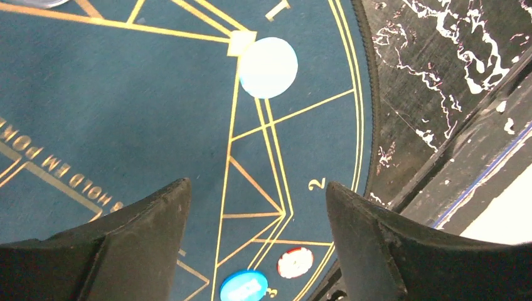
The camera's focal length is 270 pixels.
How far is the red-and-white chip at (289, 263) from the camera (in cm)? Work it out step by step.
Actual size ≈ 4.2 cm
Edges: (276, 267), (313, 258)
Size in the image = √((313 − 276)² + (267 − 258)²) = 38 px
Depth = focal length × actual size / size in the image = 270 × 4.2 / 38 = 29.8 cm
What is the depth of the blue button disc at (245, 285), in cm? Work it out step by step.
Actual size ≈ 5.0 cm
Edges: (221, 285), (268, 285)
Size in the image = 268 − 221 = 47 px
Depth = focal length × actual size / size in the image = 270 × 5.0 / 47 = 28.7 cm
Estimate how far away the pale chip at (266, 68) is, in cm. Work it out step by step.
Actual size ≈ 4.6 cm
Edges: (245, 91), (290, 45)
Size in the image = √((290 − 245)² + (91 − 45)²) = 64 px
Depth = focal length × actual size / size in the image = 270 × 4.6 / 64 = 19.4 cm
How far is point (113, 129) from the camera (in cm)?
18.4
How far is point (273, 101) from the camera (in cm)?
20.8
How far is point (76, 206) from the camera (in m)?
0.200
